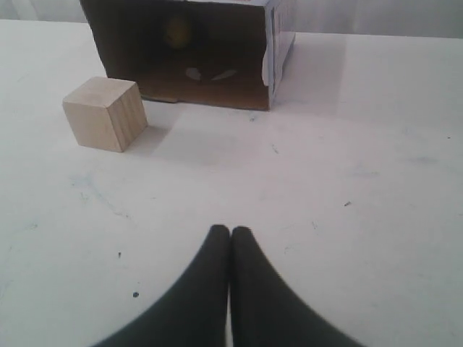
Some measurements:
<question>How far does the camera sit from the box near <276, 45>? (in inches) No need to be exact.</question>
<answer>18 in</answer>
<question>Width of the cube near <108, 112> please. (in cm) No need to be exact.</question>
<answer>9 cm</answer>
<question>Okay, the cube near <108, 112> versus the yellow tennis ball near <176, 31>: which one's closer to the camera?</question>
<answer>The cube</answer>
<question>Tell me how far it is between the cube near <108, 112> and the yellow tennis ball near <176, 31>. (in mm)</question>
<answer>291 mm</answer>
